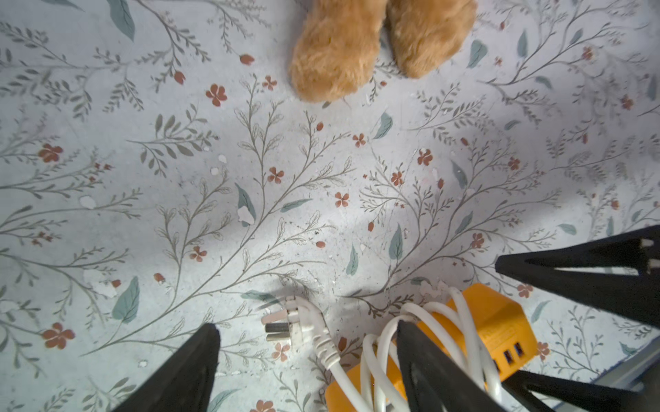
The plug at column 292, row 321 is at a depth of eight inches.
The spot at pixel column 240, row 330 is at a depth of seven inches.
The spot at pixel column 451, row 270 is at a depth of nine inches.
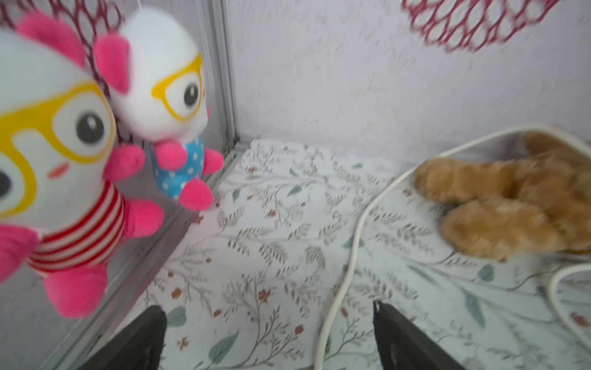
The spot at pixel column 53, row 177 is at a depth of five inches.
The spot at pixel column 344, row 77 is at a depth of fifteen inches.
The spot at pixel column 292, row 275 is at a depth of ten inches.
